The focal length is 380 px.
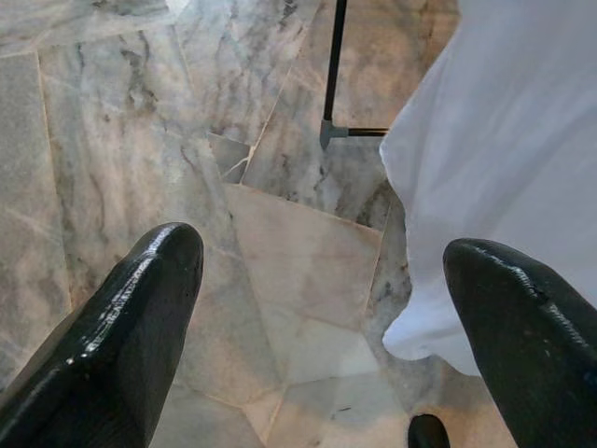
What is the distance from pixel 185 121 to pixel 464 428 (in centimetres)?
80.0

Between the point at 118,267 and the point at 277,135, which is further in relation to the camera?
the point at 277,135

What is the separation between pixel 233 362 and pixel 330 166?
1.421 feet

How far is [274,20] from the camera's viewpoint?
3.104ft

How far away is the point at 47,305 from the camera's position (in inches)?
25.73

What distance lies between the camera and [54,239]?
696 millimetres

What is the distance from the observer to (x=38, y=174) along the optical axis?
0.74m

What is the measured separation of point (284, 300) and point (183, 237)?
0.62 meters

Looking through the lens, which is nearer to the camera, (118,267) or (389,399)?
(118,267)

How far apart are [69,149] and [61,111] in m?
0.10

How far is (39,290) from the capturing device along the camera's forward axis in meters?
0.66

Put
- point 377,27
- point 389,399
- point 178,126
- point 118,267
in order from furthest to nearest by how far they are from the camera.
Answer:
point 377,27
point 178,126
point 389,399
point 118,267

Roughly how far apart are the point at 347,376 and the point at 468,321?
0.62 m

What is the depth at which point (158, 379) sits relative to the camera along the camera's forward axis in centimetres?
7.4

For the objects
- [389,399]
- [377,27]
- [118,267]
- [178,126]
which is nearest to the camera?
[118,267]

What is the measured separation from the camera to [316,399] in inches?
25.21

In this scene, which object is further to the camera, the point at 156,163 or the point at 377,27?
the point at 377,27

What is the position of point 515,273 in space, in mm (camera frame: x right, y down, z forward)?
(42, 10, 74)

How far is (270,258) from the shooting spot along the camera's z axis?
72.1 cm

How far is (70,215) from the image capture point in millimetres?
716

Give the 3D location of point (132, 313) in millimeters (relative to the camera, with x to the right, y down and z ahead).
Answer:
(-28, 15, 63)

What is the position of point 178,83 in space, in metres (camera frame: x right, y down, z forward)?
(-0.277, -0.313, 0.848)

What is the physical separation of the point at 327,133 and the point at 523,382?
0.76 metres
